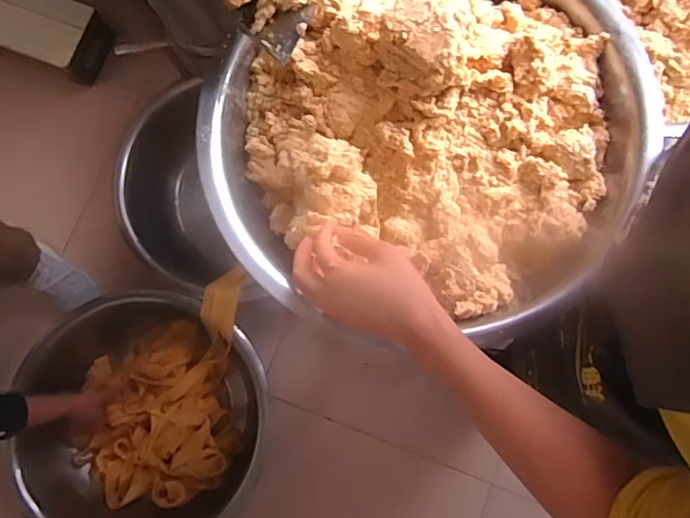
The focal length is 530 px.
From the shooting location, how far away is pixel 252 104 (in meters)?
0.57

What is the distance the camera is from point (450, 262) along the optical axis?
50.0 centimetres

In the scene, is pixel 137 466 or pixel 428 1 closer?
pixel 428 1

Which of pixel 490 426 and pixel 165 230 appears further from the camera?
pixel 165 230

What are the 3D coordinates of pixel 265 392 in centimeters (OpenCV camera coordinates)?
(-17.2, 29.2, 119.8)

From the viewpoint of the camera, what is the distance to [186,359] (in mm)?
1297

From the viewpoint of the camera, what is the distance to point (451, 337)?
1.294 ft

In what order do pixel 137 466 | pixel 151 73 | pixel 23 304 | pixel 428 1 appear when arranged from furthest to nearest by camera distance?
pixel 151 73 > pixel 23 304 > pixel 137 466 > pixel 428 1

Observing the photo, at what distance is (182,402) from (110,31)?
992 mm

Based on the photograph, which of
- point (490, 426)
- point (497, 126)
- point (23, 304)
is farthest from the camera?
point (23, 304)

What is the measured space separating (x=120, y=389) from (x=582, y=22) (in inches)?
46.01

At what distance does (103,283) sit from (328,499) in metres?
0.93

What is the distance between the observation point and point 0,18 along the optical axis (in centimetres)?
133.4

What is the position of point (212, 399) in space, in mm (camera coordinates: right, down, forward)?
(-311, 331, 1302)

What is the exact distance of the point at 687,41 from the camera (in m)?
0.69

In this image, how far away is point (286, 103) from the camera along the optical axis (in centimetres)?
55.6

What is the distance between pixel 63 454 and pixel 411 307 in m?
1.15

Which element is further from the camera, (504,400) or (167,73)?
(167,73)

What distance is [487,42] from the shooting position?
52.7 cm

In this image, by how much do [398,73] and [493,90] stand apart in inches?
3.95

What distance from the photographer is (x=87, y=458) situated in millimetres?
1274

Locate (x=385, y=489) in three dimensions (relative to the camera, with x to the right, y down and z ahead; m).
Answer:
(0.133, 0.735, 1.721)

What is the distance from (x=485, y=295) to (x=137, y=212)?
3.129ft
